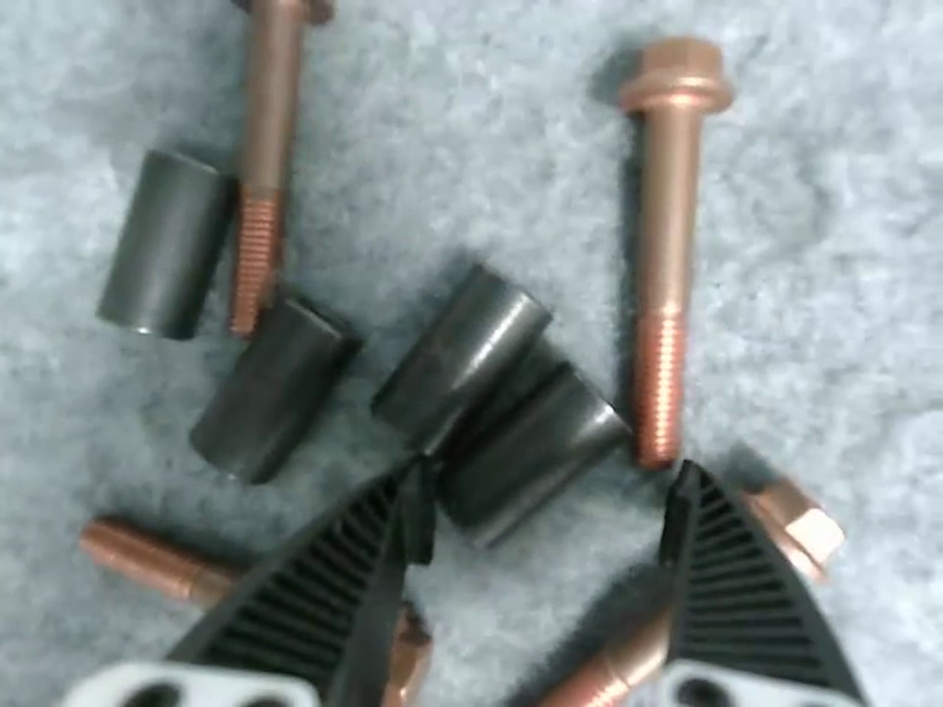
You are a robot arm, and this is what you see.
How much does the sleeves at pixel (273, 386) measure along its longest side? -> Around 32 mm long.
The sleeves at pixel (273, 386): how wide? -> Looks like 17 mm.
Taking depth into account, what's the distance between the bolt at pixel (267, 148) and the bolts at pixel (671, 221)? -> 75 mm or so.
